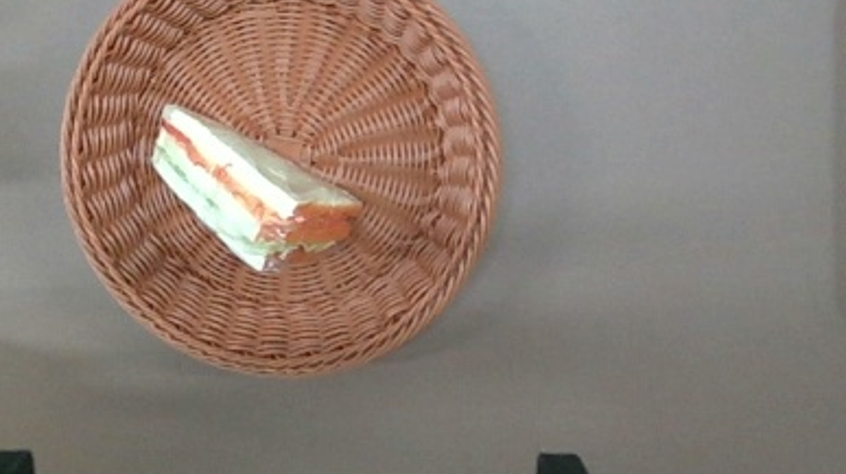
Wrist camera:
Between the sandwich and the basket, the greater distance from the camera belongs to the basket.
From the image, the width of the basket is estimated at 29 cm.
